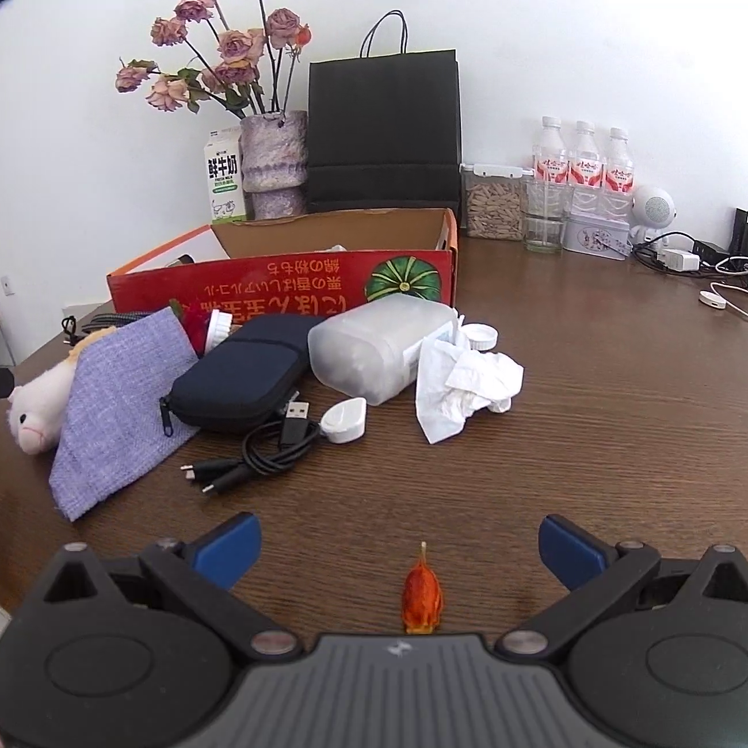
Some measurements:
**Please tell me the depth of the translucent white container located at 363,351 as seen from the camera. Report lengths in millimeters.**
Depth: 245 mm.

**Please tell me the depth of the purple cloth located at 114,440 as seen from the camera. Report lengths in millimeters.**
Depth: 206 mm.

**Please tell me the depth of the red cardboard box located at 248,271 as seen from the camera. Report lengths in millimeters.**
Depth: 319 mm.

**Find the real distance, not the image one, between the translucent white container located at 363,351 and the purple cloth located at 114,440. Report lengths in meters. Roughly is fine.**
It comes to 0.16 m.

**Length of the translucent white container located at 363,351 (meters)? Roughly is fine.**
Roughly 0.10 m at its longest.

